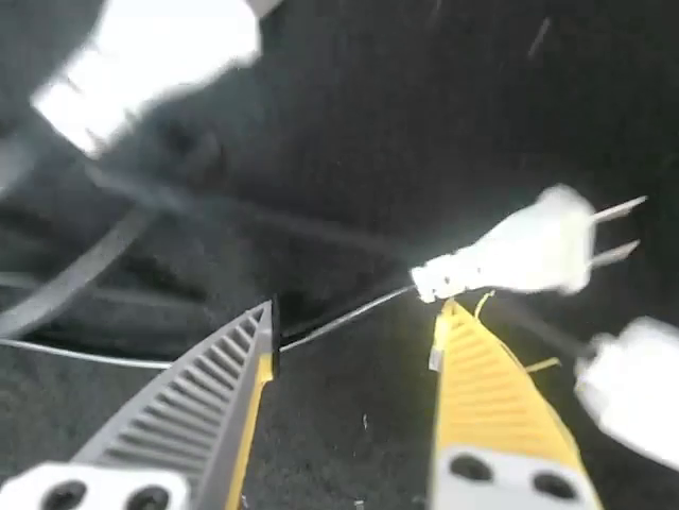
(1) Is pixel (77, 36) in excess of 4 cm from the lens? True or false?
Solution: true
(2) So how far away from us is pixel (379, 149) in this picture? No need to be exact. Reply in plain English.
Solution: In camera coordinates, pixel (379, 149) has a depth of 11 cm.
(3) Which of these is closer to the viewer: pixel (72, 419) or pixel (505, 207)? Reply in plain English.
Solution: Comparing pixel (72, 419) and pixel (505, 207), the smaller distance from the camera belongs to pixel (505, 207).
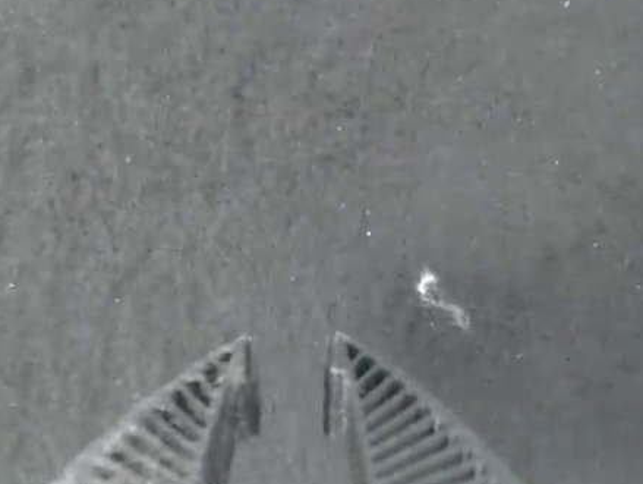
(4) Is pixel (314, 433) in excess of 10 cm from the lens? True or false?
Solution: true
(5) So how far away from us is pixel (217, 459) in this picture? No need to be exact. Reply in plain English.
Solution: In camera coordinates, pixel (217, 459) has a depth of 10 cm.
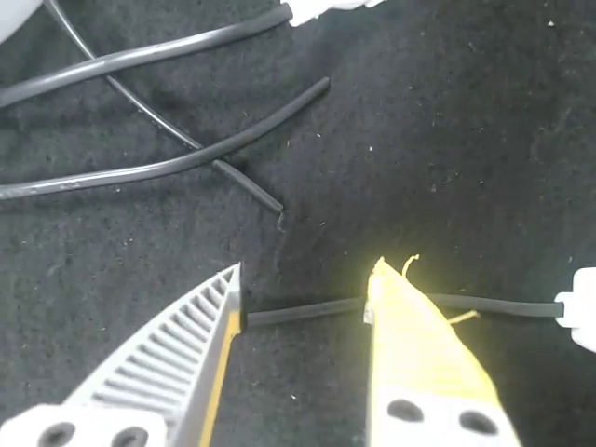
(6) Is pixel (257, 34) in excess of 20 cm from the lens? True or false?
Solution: false
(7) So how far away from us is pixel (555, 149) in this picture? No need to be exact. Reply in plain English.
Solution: In camera coordinates, pixel (555, 149) has a depth of 15 cm.
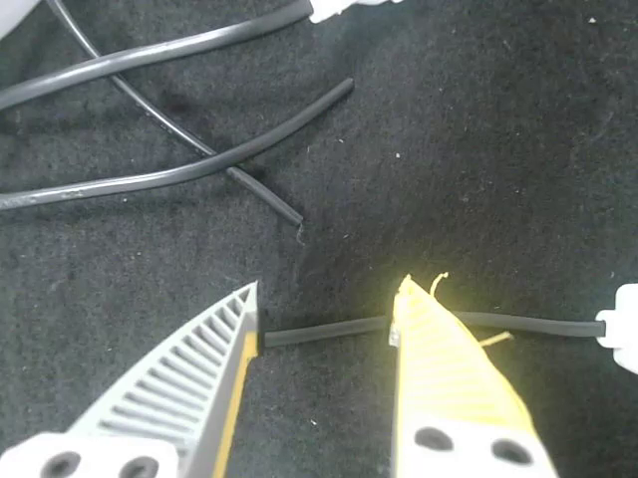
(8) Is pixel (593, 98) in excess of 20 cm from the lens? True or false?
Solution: false
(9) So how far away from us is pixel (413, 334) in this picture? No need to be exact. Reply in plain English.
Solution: In camera coordinates, pixel (413, 334) has a depth of 11 cm.
